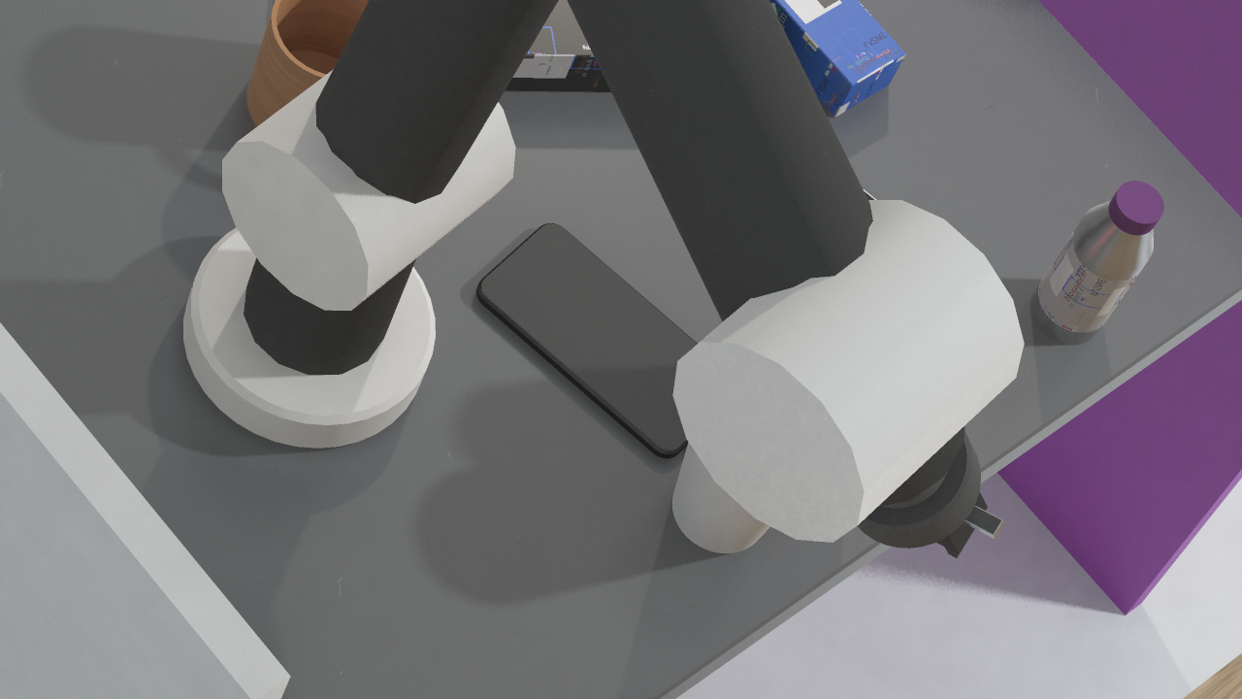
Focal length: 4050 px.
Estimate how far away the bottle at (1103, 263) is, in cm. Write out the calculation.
Physical size: about 4.5 cm
Edges: (1068, 240), (1131, 282)
Apparent size = sqrt((1131 - 1068)^2 + (282 - 240)^2) = 76 px
Depth = focal length * physical size / apparent size = 4050 * 4.5 / 76 = 239.8 cm
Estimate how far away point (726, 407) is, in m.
1.796
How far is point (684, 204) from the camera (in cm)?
182.0
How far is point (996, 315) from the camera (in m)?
1.805
